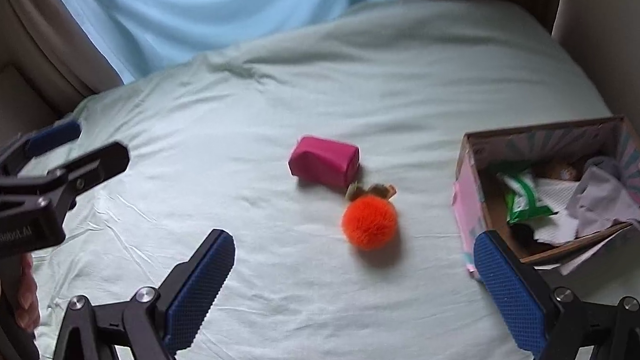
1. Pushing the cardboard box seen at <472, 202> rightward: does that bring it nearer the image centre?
no
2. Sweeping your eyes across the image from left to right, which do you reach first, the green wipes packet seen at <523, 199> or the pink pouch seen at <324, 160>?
the pink pouch
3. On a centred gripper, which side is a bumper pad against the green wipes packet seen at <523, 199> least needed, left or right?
left
